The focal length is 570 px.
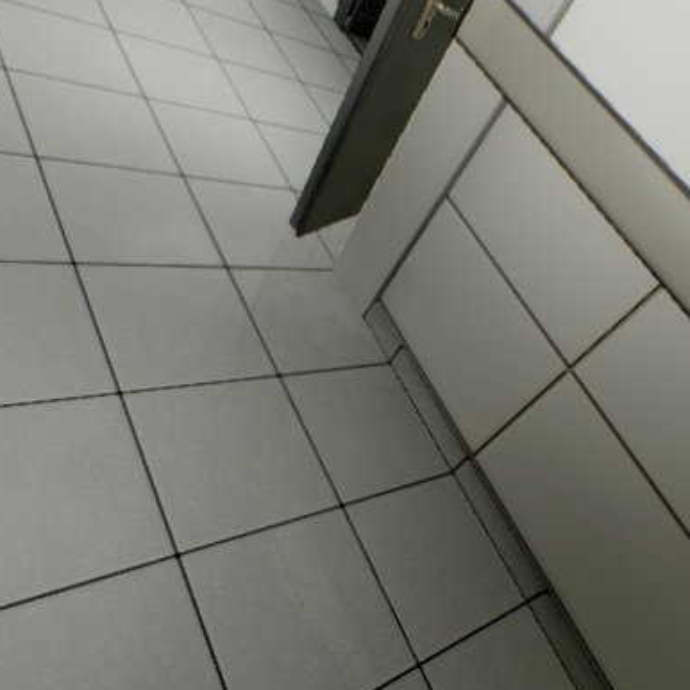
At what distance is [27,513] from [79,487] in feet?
0.40

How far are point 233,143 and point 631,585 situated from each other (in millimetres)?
2412

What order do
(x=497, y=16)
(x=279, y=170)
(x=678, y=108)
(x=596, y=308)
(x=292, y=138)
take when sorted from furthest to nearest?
(x=292, y=138) > (x=279, y=170) > (x=497, y=16) > (x=596, y=308) > (x=678, y=108)

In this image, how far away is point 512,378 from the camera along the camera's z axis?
1778 mm

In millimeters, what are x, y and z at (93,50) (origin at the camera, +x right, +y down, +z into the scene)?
(-1054, -1238, 2764)

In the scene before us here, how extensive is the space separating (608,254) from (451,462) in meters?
0.88

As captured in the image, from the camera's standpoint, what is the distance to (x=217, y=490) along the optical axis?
5.19 feet

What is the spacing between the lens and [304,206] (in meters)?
2.42

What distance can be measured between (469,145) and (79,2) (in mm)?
2162

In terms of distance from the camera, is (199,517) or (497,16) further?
(497,16)

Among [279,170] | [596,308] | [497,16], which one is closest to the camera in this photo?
[596,308]

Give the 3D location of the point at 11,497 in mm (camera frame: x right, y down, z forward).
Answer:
(-755, 360, 1368)

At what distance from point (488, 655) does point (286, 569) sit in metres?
0.66

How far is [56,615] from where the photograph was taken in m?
1.24

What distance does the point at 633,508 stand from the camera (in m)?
1.46

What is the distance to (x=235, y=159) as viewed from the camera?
270cm

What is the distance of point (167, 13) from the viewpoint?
3.31 m

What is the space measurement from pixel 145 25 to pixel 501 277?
237 centimetres

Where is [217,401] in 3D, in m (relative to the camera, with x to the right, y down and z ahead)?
(-0.38, 0.18, 1.78)

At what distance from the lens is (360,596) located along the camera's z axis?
1533mm

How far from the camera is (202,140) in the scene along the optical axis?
268 cm

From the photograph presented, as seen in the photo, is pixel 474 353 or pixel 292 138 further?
pixel 292 138

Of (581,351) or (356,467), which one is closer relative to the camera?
(581,351)
